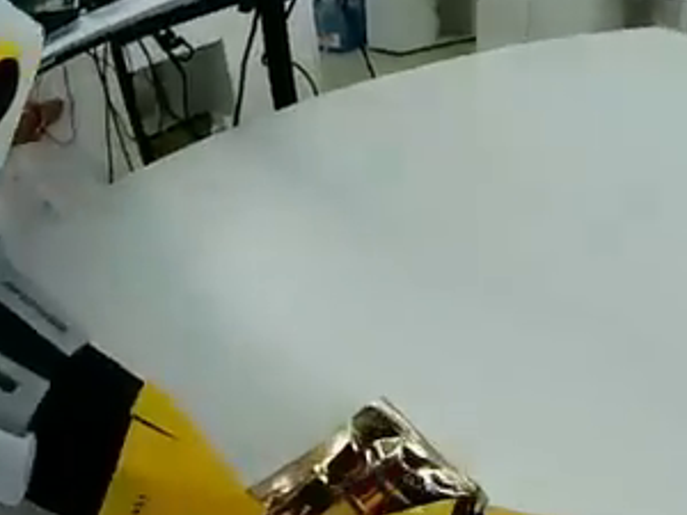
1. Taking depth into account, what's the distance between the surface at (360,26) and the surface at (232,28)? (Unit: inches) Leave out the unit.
84.9
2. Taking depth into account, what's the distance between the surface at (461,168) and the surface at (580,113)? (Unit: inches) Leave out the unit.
5.7
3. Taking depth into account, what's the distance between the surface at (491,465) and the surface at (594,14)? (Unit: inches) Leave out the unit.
99.1
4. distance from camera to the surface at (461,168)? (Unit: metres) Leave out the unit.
0.291
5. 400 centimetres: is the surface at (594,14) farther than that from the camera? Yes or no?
no
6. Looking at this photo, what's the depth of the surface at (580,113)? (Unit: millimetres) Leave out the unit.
350
